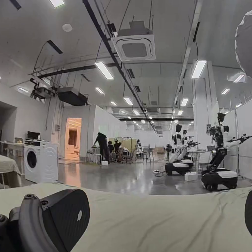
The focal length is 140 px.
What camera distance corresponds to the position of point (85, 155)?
24.805ft

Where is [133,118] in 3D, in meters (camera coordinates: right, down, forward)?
(0.471, -0.495, 9.001)

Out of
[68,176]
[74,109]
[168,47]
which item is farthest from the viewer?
[74,109]

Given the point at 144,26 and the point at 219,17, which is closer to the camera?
the point at 219,17

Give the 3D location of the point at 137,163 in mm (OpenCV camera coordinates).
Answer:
(541, 1939, 7112)

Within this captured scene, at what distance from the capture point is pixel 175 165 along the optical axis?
12.468 feet

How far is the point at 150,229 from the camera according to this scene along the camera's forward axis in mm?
505

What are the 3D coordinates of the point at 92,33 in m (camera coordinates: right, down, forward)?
(-1.677, -3.825, 5.136)

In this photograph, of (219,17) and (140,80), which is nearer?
(219,17)

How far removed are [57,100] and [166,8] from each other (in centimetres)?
724.2

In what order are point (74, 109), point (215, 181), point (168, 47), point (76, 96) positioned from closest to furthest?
point (215, 181), point (168, 47), point (76, 96), point (74, 109)

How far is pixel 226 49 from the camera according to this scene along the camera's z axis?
4.58m

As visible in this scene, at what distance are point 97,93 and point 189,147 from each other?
7097 mm

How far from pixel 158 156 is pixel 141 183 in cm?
468.0

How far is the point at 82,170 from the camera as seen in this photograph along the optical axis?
476.5 cm

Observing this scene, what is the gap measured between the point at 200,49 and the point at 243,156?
5.23 metres

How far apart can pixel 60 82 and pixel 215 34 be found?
8.31 metres

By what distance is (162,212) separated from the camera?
0.68 m

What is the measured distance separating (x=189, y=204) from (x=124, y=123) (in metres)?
8.33

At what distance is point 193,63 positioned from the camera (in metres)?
6.27

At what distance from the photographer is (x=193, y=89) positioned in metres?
6.23

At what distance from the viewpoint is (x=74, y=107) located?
8.33m

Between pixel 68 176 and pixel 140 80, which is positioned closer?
pixel 68 176
